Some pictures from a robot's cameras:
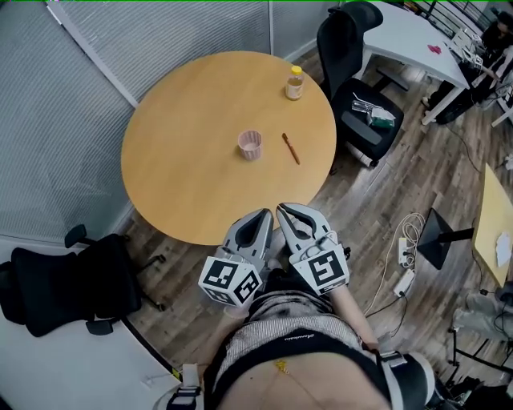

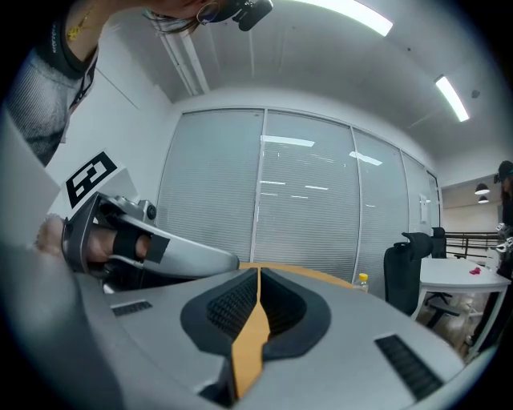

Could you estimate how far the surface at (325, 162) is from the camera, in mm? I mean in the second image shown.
About 1129 millimetres.
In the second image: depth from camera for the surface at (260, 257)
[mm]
About 1057 millimetres.
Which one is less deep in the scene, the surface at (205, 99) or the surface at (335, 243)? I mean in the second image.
The surface at (335, 243).
